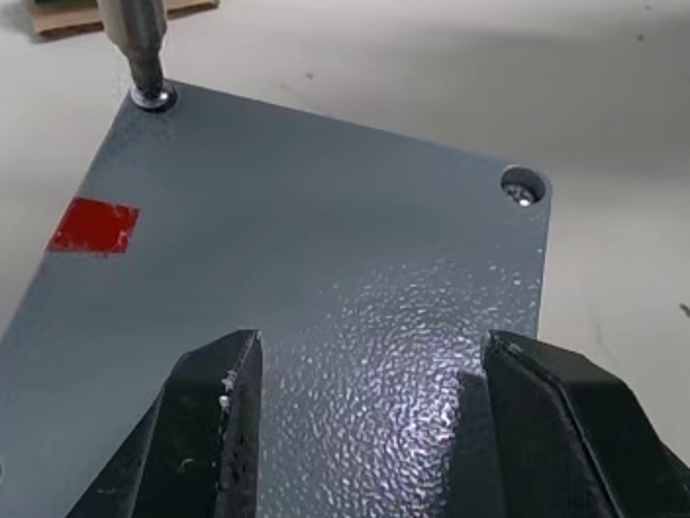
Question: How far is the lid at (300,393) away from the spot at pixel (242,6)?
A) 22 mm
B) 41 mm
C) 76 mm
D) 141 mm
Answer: D

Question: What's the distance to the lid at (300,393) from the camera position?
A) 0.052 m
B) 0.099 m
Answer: B

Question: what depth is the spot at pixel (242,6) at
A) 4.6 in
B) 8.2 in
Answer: B

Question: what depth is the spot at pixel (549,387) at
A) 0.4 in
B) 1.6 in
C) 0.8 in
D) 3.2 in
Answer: D

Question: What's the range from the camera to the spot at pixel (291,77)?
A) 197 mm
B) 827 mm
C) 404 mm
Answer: A

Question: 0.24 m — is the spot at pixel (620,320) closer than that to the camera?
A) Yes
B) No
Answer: A

